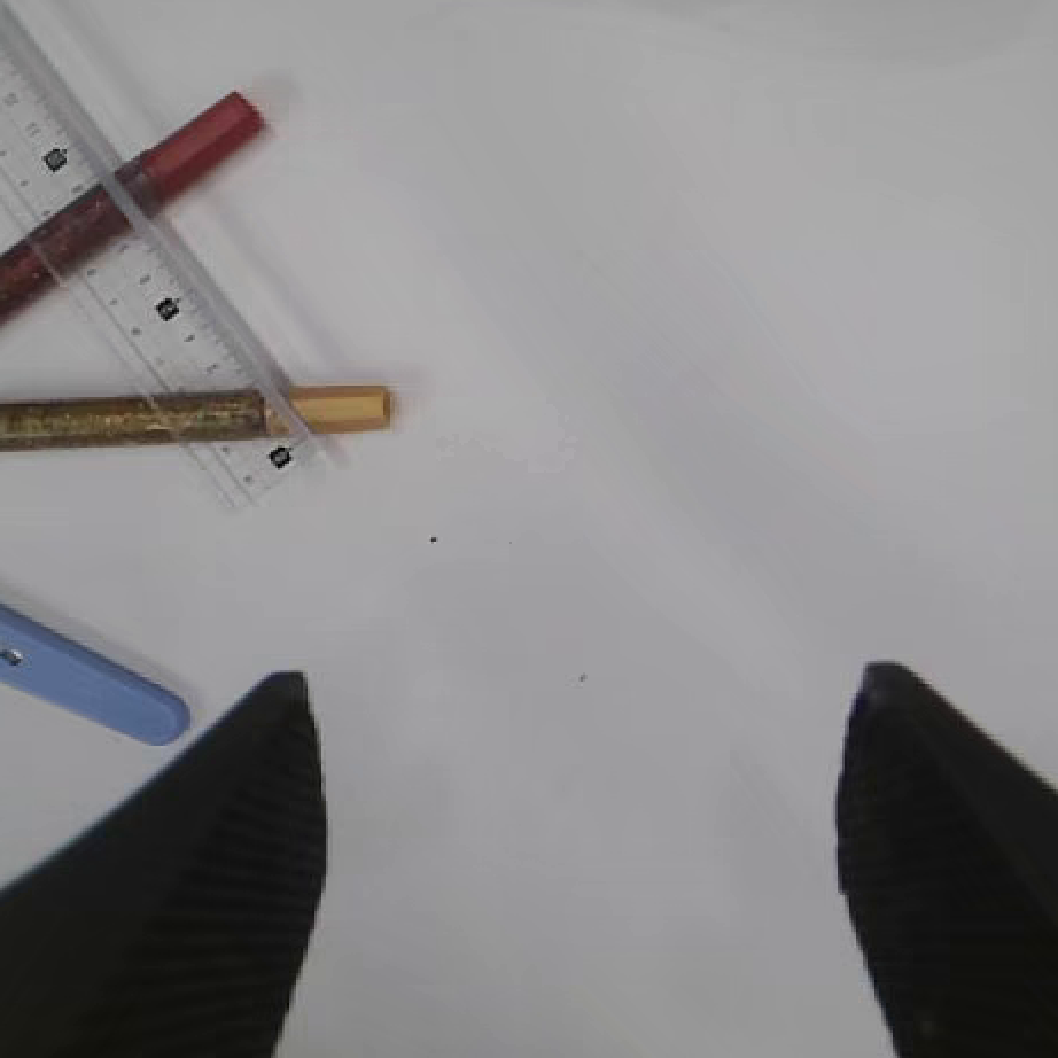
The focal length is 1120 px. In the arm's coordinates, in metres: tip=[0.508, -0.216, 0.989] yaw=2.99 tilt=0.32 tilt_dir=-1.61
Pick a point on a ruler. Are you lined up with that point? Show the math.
Ruler: pixel (104, 258)
Going straight down, the gripper lands at: (590, 476)
Offset right in the picture ≈ -0.135 m
Offset up in the picture ≈ 0.062 m
Picture right, in the arm's axes = (cos(yaw), sin(yaw)) = (cos(2.99), sin(2.99)) = (-0.989, 0.151)
Picture up, in the arm's axes = (-sin(yaw), cos(yaw)) = (-0.151, -0.989)
Move = offset right * picture right + offset up * picture up = -0.135 * (-0.989, 0.151) + 0.062 * (-0.151, -0.989) = (0.124, -0.082) m
Target = tip + move = (0.508, -0.216) + (0.124, -0.082) = (0.632, -0.298) m
Length of the move = sqrt(0.124^2 + (-0.082)^2) = 0.149 m
Lined up (within 0.02 m)? 0.149 >= 0.02, so no
